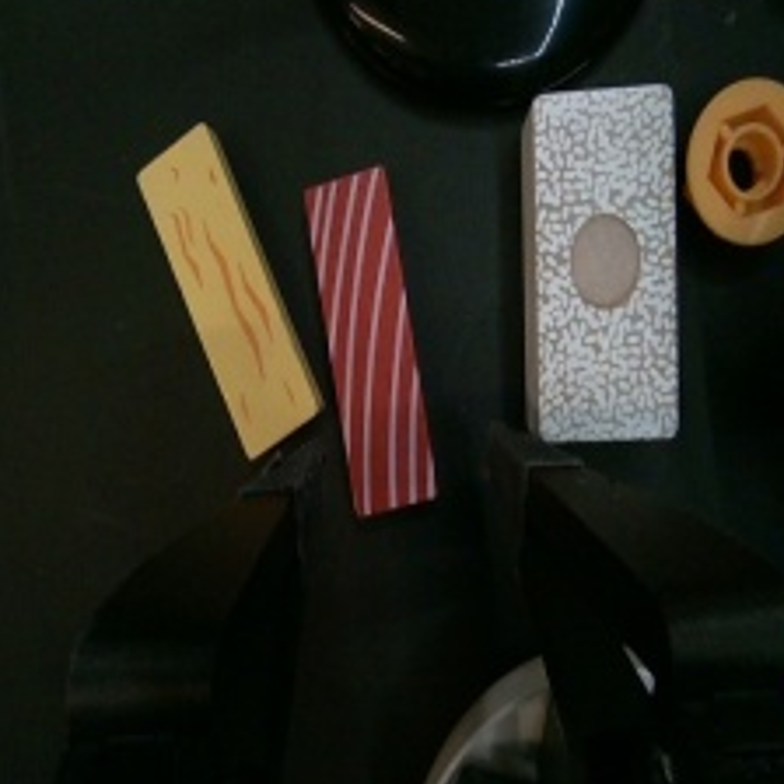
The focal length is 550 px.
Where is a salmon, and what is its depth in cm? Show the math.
Position in the image: (369, 337)
Opposite edges: (330, 349), (410, 336)
Apparent size = √((410 - 330)² + (349 - 336)²) = 81 px
Physical size ≈ 2.2 cm
Depth = focal length · physical size / apparent size = 550 · 2.2 / 81 = 14.9 cm
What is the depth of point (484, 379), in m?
0.156
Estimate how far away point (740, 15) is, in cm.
15.0
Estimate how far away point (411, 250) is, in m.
0.157
